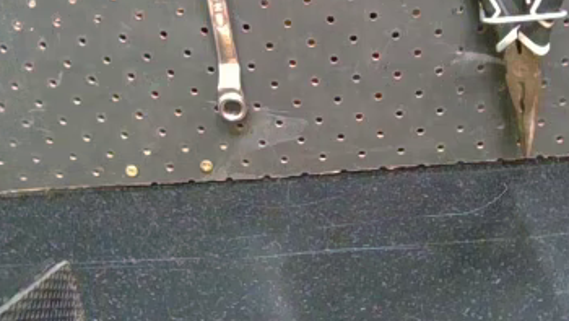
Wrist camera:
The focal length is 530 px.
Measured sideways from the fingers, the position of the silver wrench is 7.0 centimetres left.
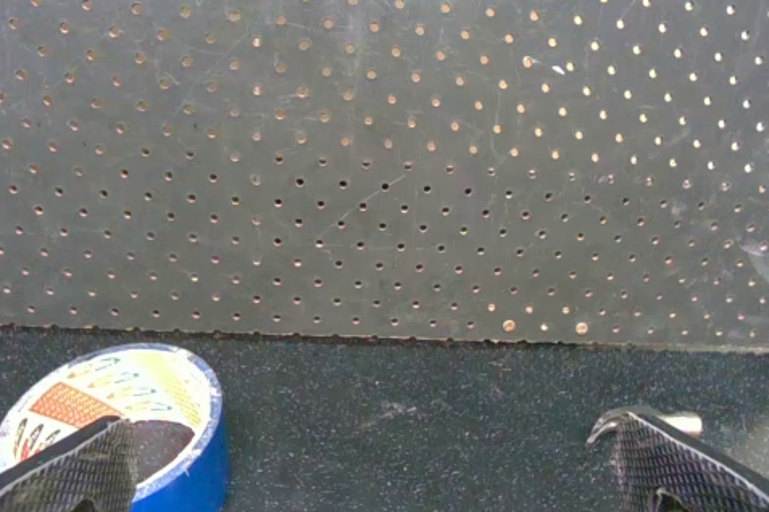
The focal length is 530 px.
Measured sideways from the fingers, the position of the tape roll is 12.0 centimetres left.
